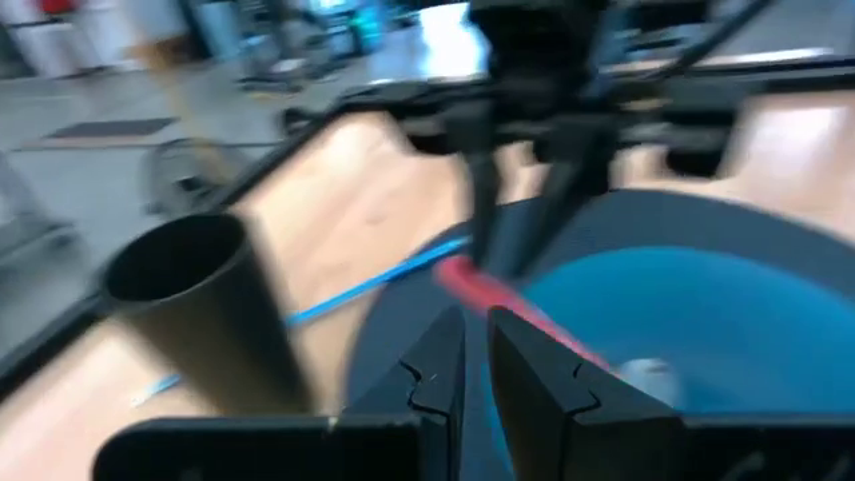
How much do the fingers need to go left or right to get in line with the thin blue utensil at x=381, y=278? left by 0.052m
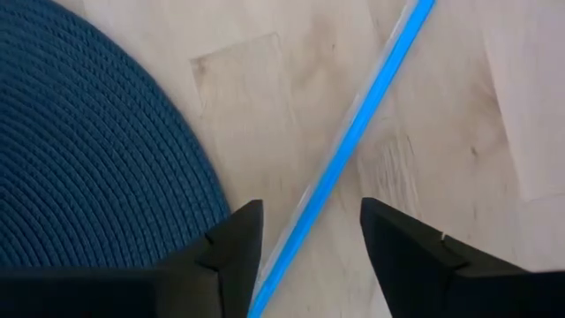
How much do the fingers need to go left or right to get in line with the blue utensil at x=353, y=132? right by 0.023m
